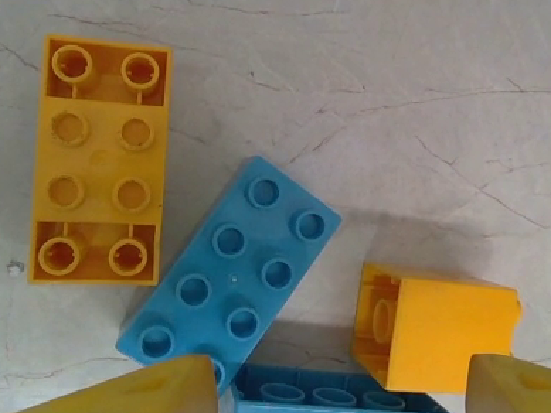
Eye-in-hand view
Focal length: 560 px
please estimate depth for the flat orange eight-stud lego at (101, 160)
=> Approximately 0.147 meters.
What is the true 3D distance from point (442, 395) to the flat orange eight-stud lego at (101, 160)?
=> I get 0.136 meters.
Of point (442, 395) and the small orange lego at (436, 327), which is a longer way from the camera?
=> Point (442, 395) is further away.
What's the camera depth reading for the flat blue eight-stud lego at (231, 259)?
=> Maybe 0.156 meters.
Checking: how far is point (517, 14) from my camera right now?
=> Its depth is about 0.190 meters.
